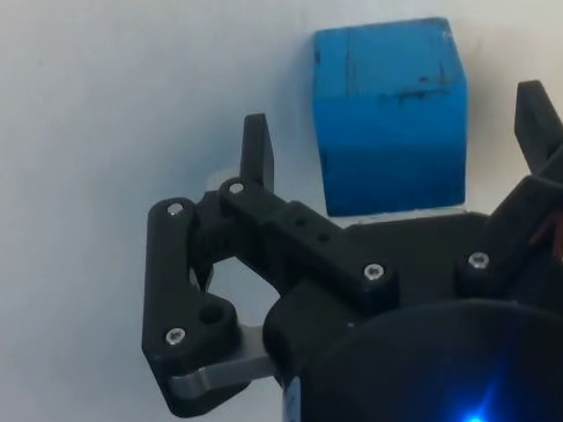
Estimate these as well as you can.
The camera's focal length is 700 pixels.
The depth of the point at <123, 249> minus the depth of the point at <176, 112> comes out to 0.05 meters.
Measured from the camera, the point at <44, 204> is 0.32 meters away.
Looking through the camera, the point at <206, 27> is about 0.26 meters away.
The 3D distance between the point at <465, 12> and the point at <176, 112> comes to 0.12 meters.
The distance from the camera to the point at <465, 12> is 0.25 meters.
